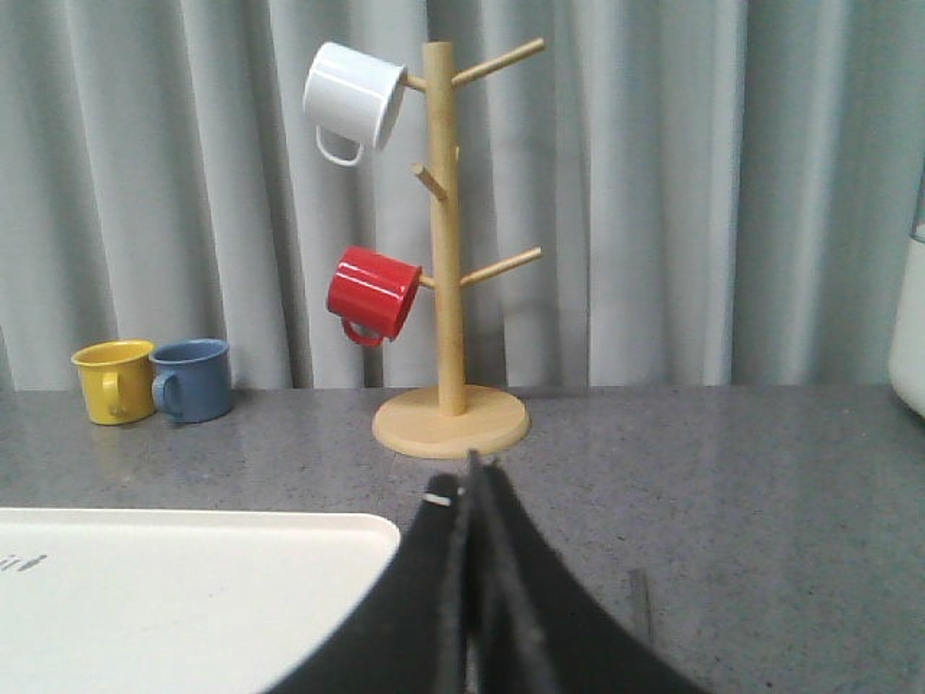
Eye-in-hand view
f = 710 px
(1) need to line the fingers up with the white plate at column 123, row 600, which way, left or right?
Solution: Left
(2) Robot, how far forward along the approach axis is the white plate at column 123, row 600 from your fingertips?
Solution: 257 millimeters
